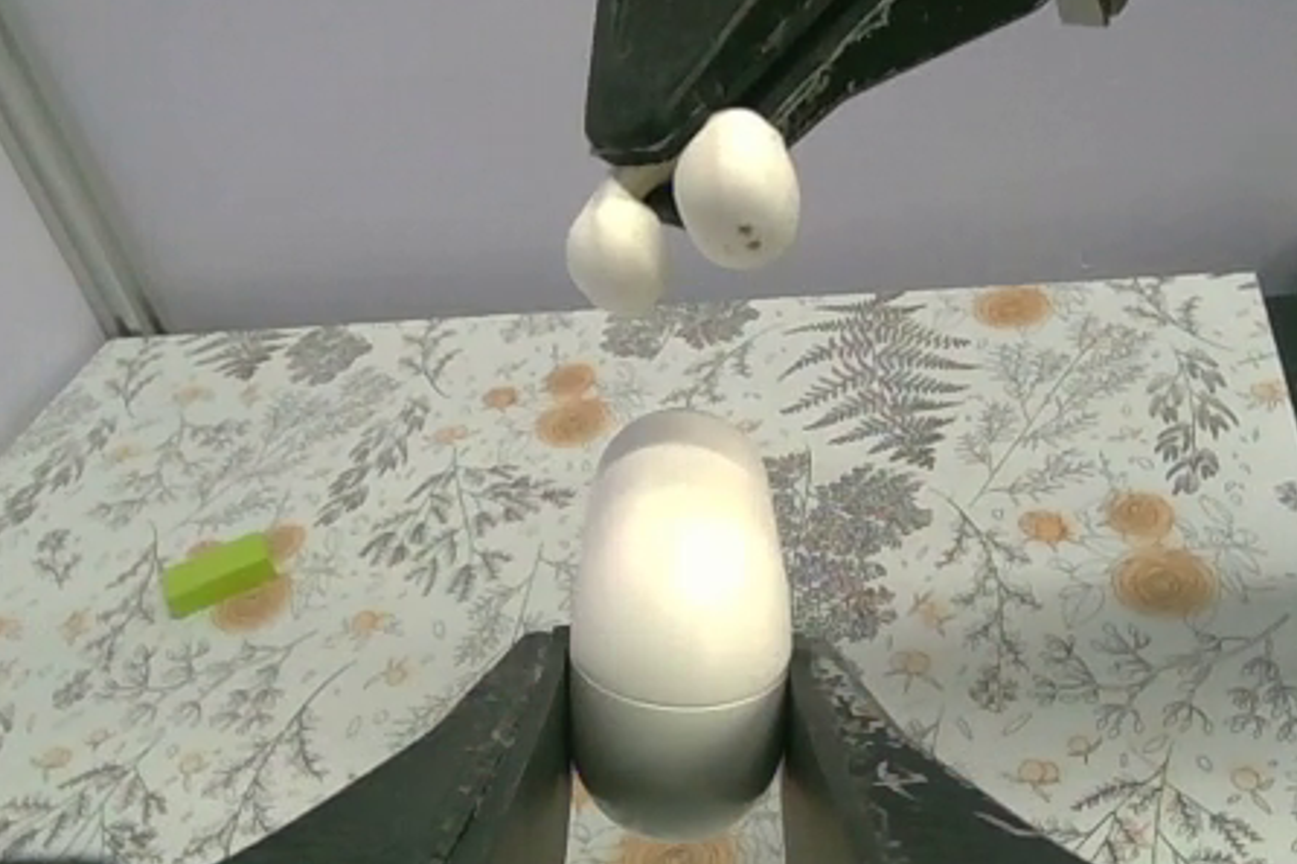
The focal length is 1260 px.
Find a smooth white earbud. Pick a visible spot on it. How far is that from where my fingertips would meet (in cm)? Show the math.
Where the fingertips would meet: at (673, 665), depth ≈ 14.9 cm
Smooth white earbud: at (734, 181), depth ≈ 13.6 cm
Ahead = object depth − fingertip depth = 13.6 − 14.9 = -1.3 cm
Right of the fingertips ≈ 0.7 cm
Down from the fingertips ≈ -5.4 cm
Distance = √(ahead² + right² + down²) = √((-1.3)² + 0.7² + (-5.4)²) = 5.6 cm
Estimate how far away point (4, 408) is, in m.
0.755
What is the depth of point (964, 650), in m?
0.486
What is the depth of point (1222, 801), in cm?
41.4
